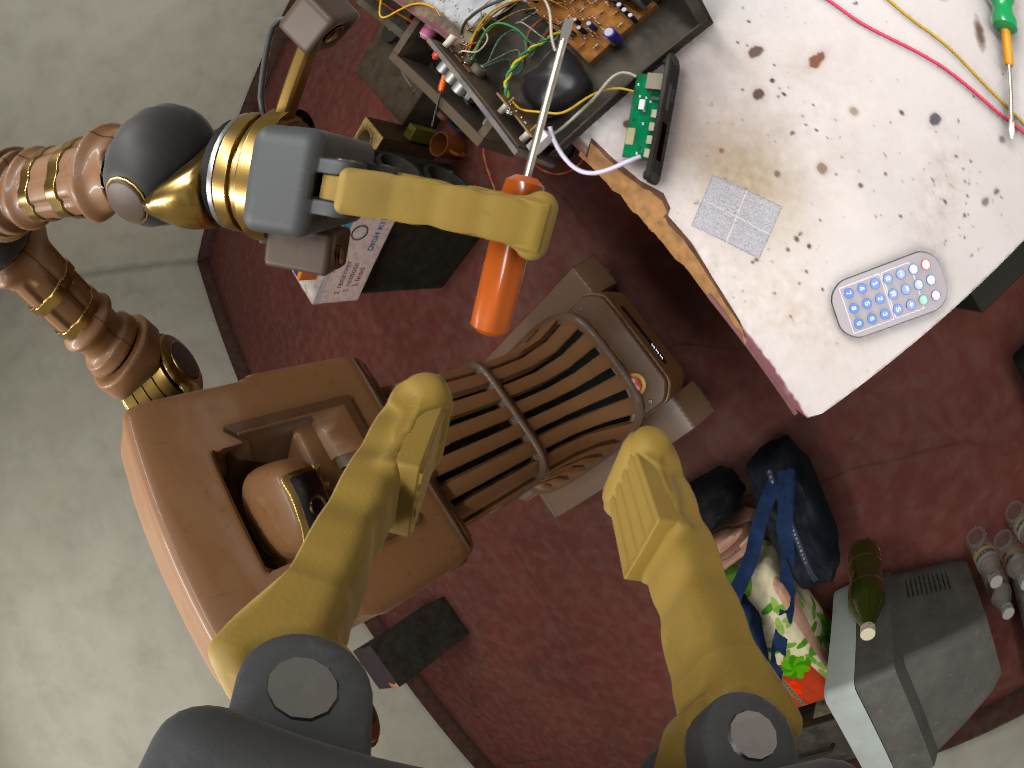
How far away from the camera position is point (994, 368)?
1.985 feet

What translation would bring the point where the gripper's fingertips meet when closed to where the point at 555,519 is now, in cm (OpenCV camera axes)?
(12.9, 40.3, 125.9)

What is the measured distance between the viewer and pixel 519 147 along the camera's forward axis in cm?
32.2

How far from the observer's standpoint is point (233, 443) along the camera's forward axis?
17.37 inches

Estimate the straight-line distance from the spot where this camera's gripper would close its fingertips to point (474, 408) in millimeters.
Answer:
619

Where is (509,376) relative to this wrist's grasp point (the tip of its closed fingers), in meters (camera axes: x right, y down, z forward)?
(-0.011, -0.032, 0.729)

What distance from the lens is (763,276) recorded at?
0.285 m

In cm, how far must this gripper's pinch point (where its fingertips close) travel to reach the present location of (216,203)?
18.3

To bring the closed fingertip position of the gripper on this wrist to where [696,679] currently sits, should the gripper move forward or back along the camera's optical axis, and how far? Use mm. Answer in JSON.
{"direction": "back", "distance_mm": 66}

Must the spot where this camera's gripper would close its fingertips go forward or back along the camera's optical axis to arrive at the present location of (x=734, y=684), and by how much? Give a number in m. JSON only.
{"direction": "back", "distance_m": 0.074}

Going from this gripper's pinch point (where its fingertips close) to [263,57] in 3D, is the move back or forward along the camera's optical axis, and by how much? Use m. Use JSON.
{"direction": "forward", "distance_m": 0.023}

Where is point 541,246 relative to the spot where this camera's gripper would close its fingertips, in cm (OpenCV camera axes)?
(0.7, -7.9, 6.3)

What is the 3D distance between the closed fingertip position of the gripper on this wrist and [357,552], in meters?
0.071

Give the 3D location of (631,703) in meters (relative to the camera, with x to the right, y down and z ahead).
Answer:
(0.429, 1.148, 1.351)

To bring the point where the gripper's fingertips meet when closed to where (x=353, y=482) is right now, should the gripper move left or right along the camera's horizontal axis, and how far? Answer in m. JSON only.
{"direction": "left", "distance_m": 0.037}

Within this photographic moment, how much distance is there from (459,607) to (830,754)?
1501 millimetres

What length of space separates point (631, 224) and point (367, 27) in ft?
4.874

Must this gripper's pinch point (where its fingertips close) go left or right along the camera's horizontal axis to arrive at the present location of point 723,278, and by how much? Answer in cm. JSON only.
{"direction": "right", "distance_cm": 14.6}

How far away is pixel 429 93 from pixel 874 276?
0.484 meters

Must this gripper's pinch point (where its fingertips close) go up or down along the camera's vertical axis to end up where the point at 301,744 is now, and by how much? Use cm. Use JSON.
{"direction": "down", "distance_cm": 1.6}
